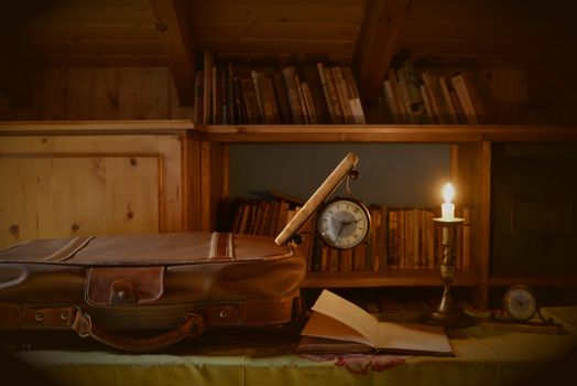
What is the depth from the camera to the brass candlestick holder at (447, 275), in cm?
143.1
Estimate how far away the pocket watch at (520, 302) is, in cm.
139.6
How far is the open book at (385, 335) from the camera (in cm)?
124.2
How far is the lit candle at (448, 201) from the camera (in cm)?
142.9
